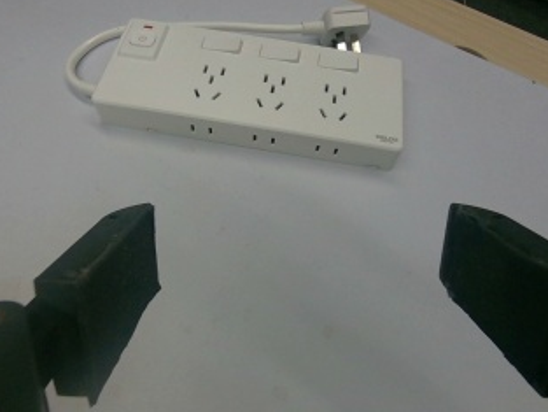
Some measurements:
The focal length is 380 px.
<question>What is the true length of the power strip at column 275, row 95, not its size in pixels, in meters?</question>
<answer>0.210 meters</answer>
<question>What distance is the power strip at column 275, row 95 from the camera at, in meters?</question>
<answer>0.265 meters</answer>
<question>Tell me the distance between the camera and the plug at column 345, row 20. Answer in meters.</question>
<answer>0.291 meters</answer>
